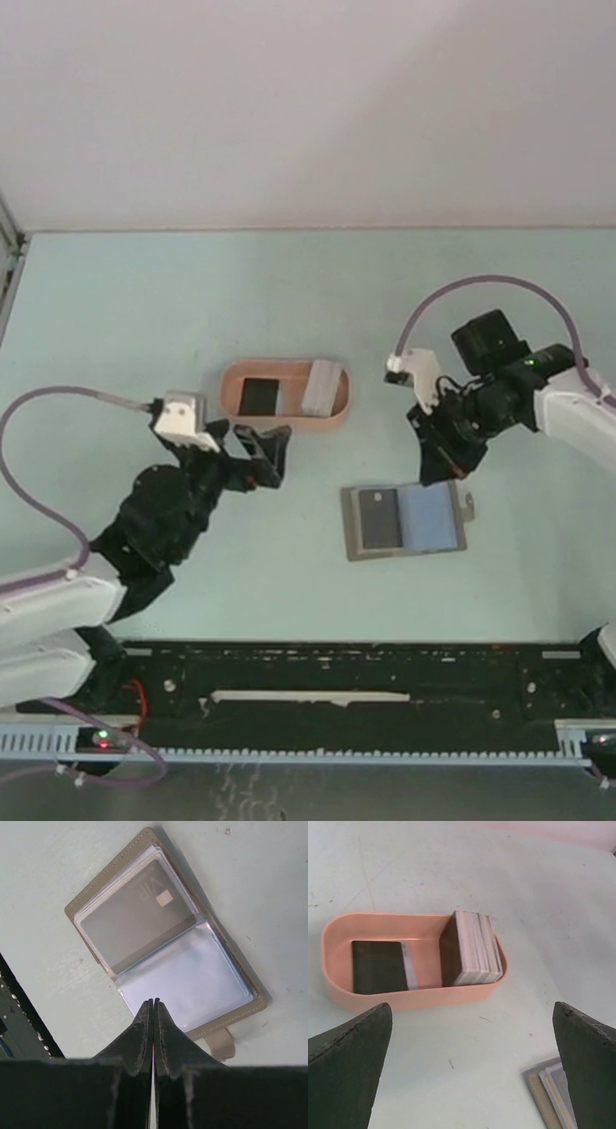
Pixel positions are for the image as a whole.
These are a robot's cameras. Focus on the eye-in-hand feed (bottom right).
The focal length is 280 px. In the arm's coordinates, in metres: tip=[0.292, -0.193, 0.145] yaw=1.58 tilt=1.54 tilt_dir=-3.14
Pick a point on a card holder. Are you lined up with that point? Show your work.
Card holder: at (414, 998)
Spot straight below the gripper: (420, 1081)
Error right in the image ≈ -0.020 m
Error up in the image ≈ 0.066 m
Image right, in the arm's axes = (cos(yaw), sin(yaw)) = (cos(1.58), sin(1.58)) = (-0.009, 1.000)
Image up, in the arm's axes = (-sin(yaw), cos(yaw)) = (-1.000, -0.009)
Move = error right × image right + error up × image up = -0.020 × (-0.009, 1.000) + 0.066 × (-1.000, -0.009) = (-0.066, -0.021) m
New position = tip + move = (0.292, -0.193) + (-0.066, -0.021) = (0.226, -0.214) m
Distance to move = √((-0.066)² + (-0.021)²) = 0.069 m
Lined up (within 0.02 m)? 0.069 ≥ 0.02, so no
